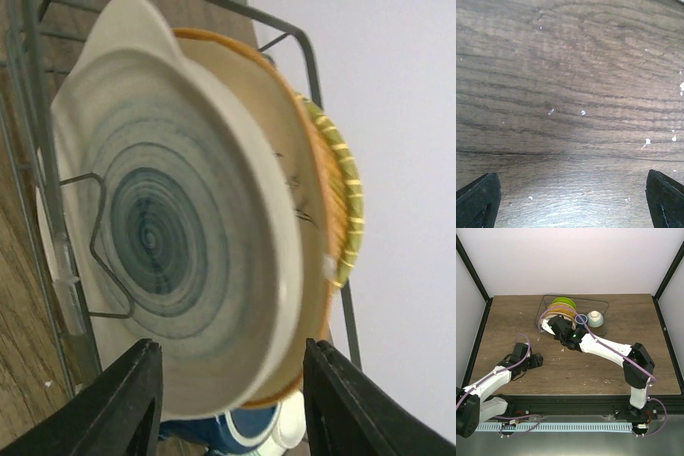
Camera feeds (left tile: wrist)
Q: up/down in my cam frame to face the mug at pixel column 249, row 435
A: down
Q: What's the approach-axis offset to the tan plate at pixel column 317, row 182 from the fingertips? I need it in millimeters. Digits only.
A: 69
Q: How much up-down offset separates the tan plate at pixel column 317, row 182 from the TCP's approach line in the tool frame? I need it in millimeters.
A: up by 26
Q: How much more must the gripper move forward for its fingers to be level with the mug at pixel column 249, row 435? I need it in millimeters. Digits only.
A: 85
